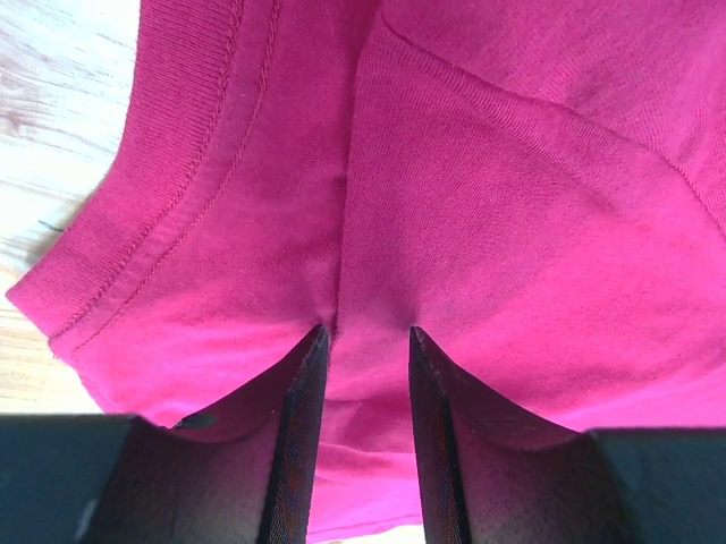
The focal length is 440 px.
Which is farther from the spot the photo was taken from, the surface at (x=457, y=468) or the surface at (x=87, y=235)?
the surface at (x=87, y=235)
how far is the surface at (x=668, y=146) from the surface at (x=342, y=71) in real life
8.7 centimeters
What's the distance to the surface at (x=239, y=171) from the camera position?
10.7 centimeters
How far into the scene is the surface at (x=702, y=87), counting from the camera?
10.4 centimeters
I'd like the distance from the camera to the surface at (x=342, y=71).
9.5 centimeters
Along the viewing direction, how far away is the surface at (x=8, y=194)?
10.2 centimeters
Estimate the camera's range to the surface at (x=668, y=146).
11.4 centimeters
